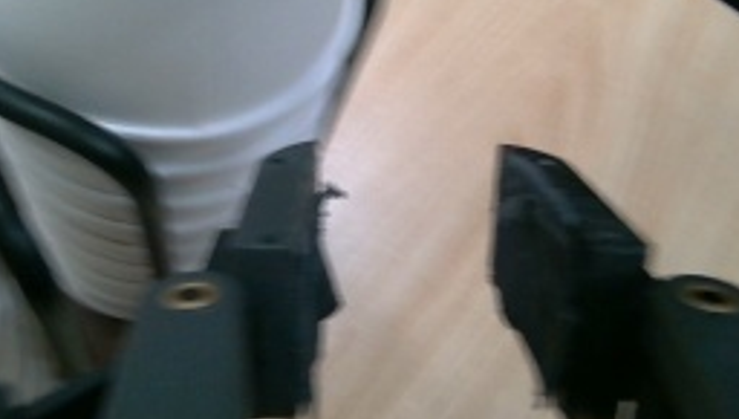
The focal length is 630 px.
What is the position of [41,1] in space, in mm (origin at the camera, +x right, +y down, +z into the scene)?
(-52, -33, 96)

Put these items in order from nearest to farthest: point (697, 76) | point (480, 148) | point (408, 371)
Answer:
point (408, 371), point (480, 148), point (697, 76)

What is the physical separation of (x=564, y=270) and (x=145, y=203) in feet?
0.278

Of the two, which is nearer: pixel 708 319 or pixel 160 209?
pixel 708 319

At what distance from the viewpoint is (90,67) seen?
0.346ft

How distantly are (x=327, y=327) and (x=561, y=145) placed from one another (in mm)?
154

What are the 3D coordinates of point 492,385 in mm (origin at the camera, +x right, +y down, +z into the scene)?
(46, 67, 241)

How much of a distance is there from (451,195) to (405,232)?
3.1 centimetres

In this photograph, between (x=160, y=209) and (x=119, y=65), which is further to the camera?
(x=160, y=209)

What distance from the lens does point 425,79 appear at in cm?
31.0

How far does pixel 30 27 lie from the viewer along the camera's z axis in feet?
0.330

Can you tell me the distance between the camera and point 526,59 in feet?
1.102

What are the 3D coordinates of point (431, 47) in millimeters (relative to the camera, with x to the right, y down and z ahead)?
(32, -84, 322)

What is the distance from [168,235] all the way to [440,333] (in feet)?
0.433

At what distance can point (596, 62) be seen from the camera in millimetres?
349

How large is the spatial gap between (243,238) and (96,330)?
14.7 centimetres

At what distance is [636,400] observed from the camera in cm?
8.1

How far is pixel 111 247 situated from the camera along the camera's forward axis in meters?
0.157

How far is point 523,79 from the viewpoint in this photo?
328 millimetres

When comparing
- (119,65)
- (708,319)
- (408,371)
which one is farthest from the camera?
(408,371)

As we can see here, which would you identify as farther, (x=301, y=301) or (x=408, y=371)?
(x=408, y=371)

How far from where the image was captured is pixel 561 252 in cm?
8.2
